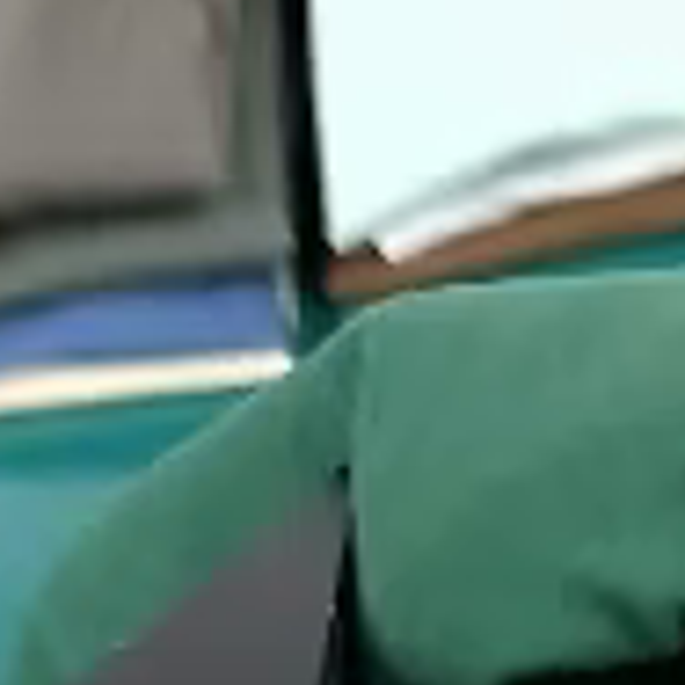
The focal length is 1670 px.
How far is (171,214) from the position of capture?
0.536 m

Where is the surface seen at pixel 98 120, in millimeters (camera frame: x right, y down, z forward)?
(-79, -72, 535)

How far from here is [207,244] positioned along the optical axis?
53.0 cm

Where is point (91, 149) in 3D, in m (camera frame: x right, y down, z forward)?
(-0.080, -0.062, 0.532)

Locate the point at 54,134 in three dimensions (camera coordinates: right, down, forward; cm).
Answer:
(-9.3, -6.7, 53.5)

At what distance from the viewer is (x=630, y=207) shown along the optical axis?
0.555m

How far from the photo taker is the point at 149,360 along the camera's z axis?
550 mm

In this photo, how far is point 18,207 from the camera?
53.6 cm

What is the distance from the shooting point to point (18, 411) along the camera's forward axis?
57.6 centimetres

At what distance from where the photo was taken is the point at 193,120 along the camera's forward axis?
1.739ft

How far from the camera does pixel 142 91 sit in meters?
0.536

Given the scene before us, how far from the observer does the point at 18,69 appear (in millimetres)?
549

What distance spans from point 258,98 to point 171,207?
4.9 cm
